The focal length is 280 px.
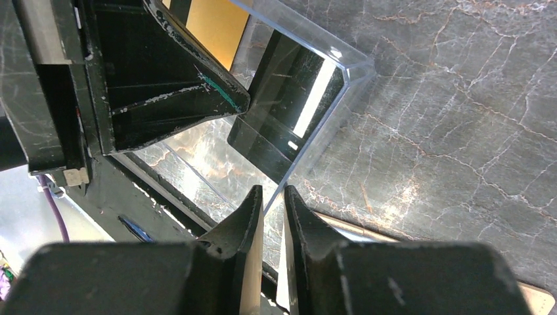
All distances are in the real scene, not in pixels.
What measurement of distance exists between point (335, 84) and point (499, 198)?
0.106 m

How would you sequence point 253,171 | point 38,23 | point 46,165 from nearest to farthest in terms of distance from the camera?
point 38,23 < point 46,165 < point 253,171

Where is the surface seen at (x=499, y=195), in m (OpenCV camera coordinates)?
(0.116, 0.020, 0.147)

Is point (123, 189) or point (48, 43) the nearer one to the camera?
point (48, 43)

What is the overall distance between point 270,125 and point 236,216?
10.9cm

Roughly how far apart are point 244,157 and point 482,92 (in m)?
0.155

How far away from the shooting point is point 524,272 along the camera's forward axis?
0.153 m

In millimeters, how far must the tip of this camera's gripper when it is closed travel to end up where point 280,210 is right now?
77

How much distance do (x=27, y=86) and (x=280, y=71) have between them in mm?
130

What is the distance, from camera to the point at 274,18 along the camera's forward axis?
174mm

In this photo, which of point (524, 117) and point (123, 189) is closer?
point (524, 117)

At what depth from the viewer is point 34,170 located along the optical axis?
0.095 m

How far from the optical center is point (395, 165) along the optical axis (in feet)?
0.553

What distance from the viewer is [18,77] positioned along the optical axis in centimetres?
7.8

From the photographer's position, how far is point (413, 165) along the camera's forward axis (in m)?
0.163

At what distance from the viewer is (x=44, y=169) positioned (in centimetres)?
9.6

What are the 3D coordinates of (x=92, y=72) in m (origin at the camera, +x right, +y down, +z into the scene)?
(-0.060, -0.028, 0.091)

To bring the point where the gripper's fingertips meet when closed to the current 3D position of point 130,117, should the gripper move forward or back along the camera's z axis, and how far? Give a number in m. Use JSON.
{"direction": "back", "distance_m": 0.022}

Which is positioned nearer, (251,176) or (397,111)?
(397,111)

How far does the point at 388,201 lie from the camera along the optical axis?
178mm

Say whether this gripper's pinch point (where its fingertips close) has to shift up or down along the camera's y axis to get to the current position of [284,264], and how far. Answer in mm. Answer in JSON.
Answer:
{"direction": "down", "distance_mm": 73}

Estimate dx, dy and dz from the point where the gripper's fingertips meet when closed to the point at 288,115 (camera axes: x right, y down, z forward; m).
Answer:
(0.008, -0.046, 0.039)

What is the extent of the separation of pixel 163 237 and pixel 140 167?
0.273 ft

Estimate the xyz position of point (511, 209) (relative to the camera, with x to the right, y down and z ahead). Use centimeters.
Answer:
(12.2, 2.6, 14.6)

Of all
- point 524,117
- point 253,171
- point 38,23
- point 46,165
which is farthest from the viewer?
point 253,171

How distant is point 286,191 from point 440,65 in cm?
10.0

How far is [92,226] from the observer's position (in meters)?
0.392
